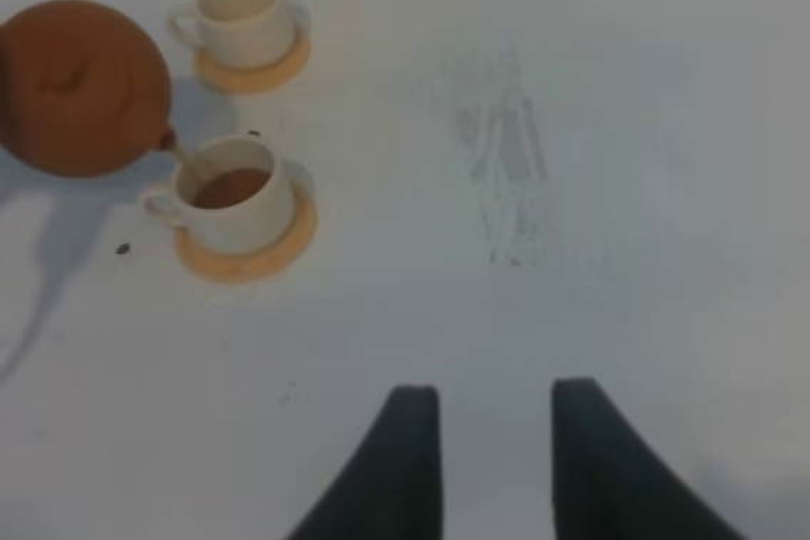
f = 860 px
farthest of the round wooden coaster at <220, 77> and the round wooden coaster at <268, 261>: The round wooden coaster at <220, 77>.
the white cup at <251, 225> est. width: 5.4 cm.
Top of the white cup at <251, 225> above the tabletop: 4.3 cm.
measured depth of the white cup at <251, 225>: 40.6 cm.
